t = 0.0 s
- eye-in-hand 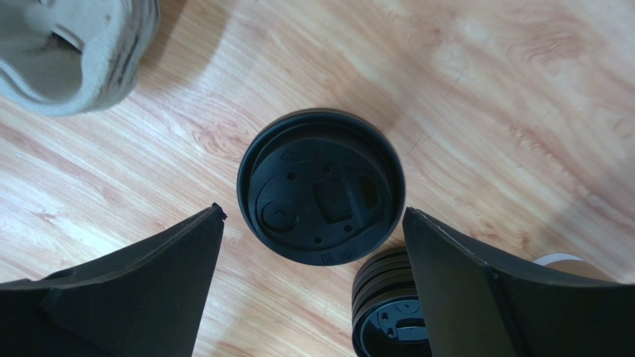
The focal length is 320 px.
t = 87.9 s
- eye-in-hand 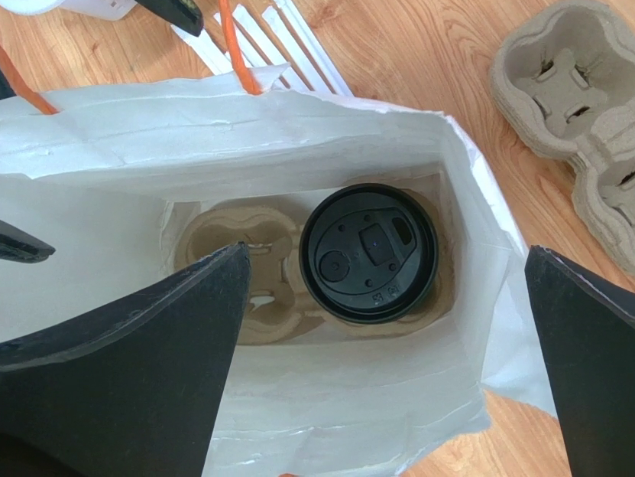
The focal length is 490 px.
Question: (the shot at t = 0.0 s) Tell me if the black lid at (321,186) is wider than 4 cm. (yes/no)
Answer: yes

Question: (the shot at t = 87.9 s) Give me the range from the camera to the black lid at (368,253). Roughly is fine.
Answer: approx. 30 cm

